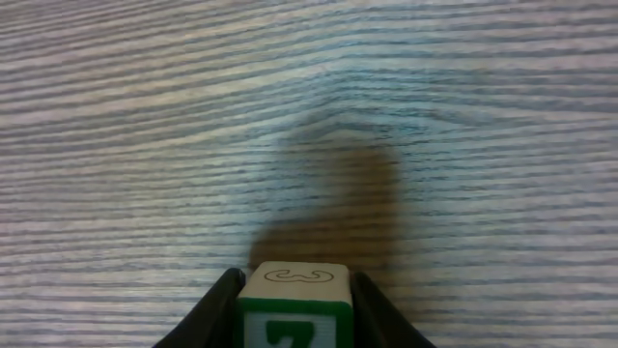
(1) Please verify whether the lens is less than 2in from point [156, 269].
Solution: Nope
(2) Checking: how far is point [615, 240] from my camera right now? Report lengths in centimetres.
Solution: Approximately 9.3cm
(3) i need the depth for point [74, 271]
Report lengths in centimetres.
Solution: Approximately 11.8cm
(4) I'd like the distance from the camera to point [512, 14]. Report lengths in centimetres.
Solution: Approximately 9.7cm
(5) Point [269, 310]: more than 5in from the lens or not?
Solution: Nope
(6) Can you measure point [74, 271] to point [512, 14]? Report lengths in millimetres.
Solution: Approximately 177mm
